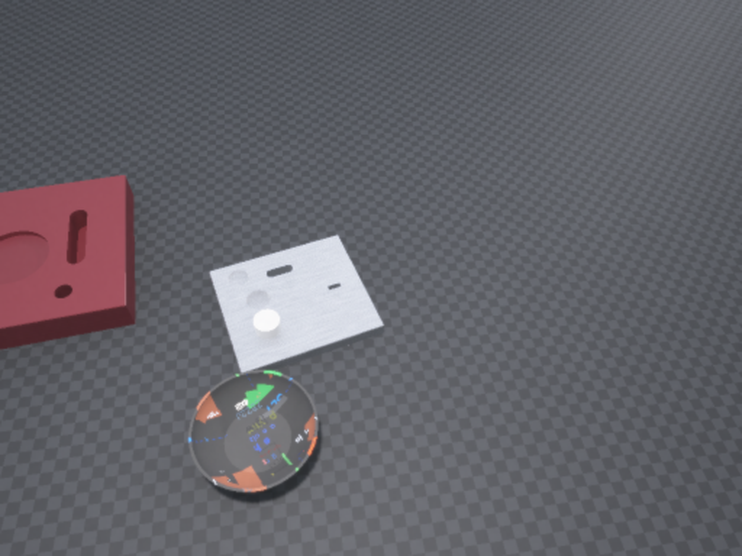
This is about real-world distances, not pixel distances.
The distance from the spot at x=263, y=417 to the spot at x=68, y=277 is 18.9 centimetres.
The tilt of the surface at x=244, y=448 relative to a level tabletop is 0°.
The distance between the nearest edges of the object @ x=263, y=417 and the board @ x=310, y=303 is 1.4 centimetres.
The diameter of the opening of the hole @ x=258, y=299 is 1.9 centimetres.
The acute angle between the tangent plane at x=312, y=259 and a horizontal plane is 0°.
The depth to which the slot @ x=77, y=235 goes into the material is 2.0 centimetres.
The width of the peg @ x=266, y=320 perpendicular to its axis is 1.9 centimetres.
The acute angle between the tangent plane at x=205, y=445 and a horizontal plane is 50°.
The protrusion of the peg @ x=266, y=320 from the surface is 1.1 centimetres.
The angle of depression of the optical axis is 52°.
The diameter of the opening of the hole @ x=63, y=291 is 1.3 centimetres.
